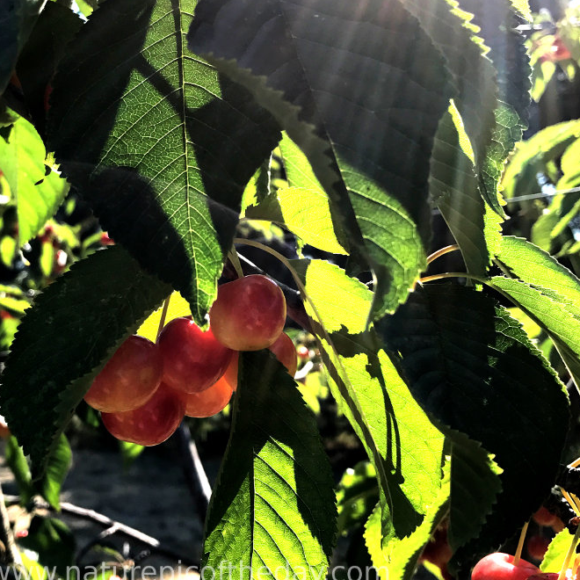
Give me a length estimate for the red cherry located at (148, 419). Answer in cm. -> around 2.3 centimeters
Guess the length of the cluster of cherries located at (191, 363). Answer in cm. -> around 5.9 centimeters
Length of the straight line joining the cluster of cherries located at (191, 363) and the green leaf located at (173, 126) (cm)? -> around 7.6 centimeters
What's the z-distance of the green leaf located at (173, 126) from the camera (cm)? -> around 21.6 centimeters
